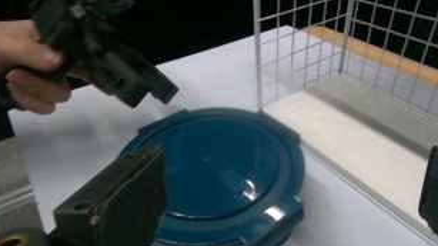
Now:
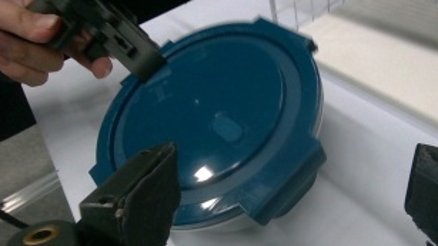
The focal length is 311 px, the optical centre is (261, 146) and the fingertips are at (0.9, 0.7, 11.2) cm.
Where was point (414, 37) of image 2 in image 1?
[371, 123]
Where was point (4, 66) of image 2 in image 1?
[22, 99]
